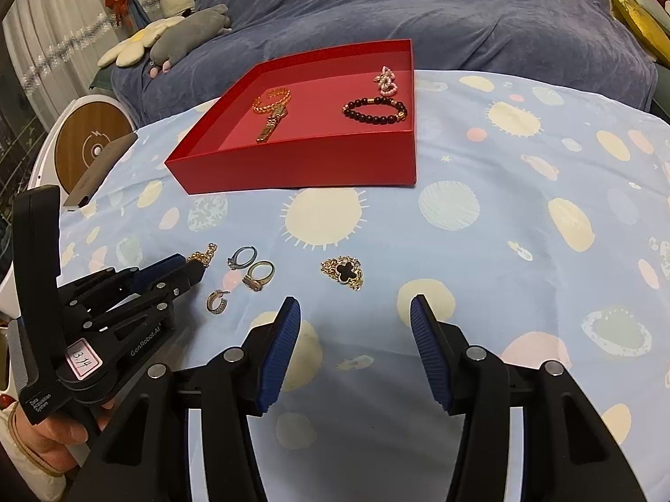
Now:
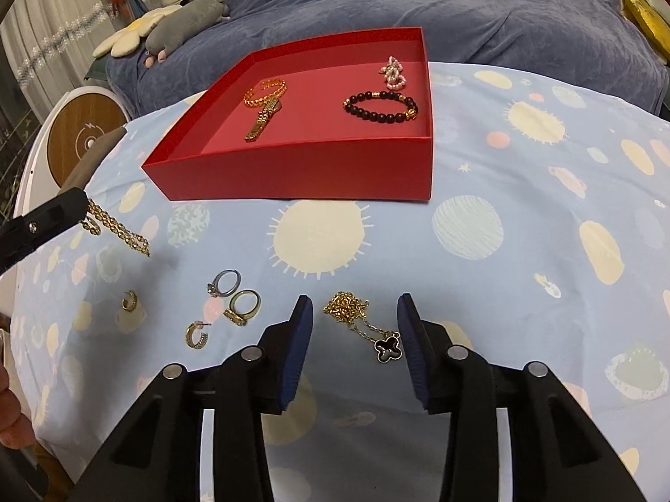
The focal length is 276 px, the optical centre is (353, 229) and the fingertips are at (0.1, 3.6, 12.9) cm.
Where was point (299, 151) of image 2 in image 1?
[306, 145]
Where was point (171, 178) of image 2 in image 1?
[190, 174]
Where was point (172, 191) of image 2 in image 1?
[191, 185]
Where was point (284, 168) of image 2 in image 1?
[293, 160]
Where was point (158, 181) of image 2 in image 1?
[178, 177]
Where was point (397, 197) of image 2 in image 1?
[388, 182]
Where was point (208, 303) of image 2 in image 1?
[227, 275]
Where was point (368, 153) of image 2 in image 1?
[362, 145]
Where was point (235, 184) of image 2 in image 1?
[251, 176]
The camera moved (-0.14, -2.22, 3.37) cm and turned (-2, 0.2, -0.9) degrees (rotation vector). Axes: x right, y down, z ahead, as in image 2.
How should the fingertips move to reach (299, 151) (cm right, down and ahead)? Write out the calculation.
Match in image 1: (306, 145)
Lens distortion: too large to triangulate
Estimated depth ≈ 15.3 cm
Right of the camera ≈ -3.2 cm
Down from the camera ≈ -4.6 cm
Offset = (right, down, depth) − fingertips = (-3.2, -4.6, 15.3) − (0.1, 3.6, 12.9) = (-3.3, -8.2, 2.4) cm
Would the fingertips close on that exact spot? no
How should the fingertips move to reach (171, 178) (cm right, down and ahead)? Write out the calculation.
Match in image 1: (190, 174)
Lens distortion: too large to triangulate
Estimated depth ≈ 19.5 cm
Right of the camera ≈ -15.6 cm
Down from the camera ≈ -4.4 cm
Offset = (right, down, depth) − fingertips = (-15.6, -4.4, 19.5) − (0.1, 3.6, 12.9) = (-15.7, -8.0, 6.6) cm
Would the fingertips close on that exact spot? no
